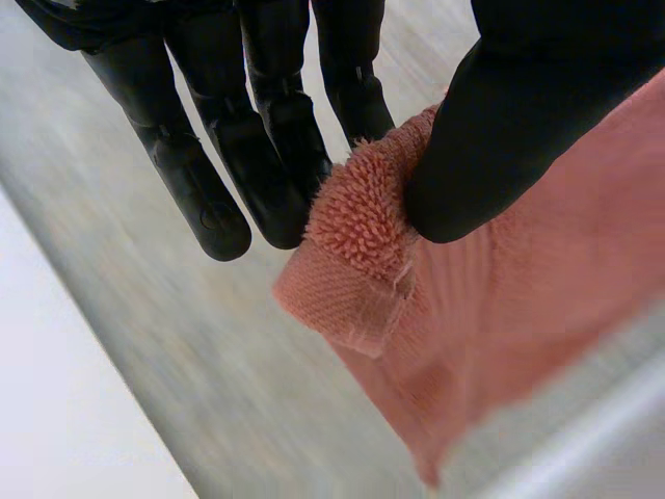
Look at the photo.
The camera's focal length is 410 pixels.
The camera is separated from the surface at (67,203) by 56.0 centimeters.
Looking through the camera, the surface at (313,392) is about 53.5 centimeters away.
The camera sees the surface at (43,416) at a depth of 49.0 centimeters.
The camera is separated from the surface at (72,335) by 52.5 centimeters.
The camera is separated from the surface at (25,451) by 47.4 centimeters.
Relative to the camera, the surface at (78,198) sits at a depth of 56.1 centimeters.
Along the camera's viewing axis, the surface at (276,329) is 54.4 centimeters out.
The vector from the surface at (43,416) to the surface at (72,335) has a length of 9.9 centimeters.
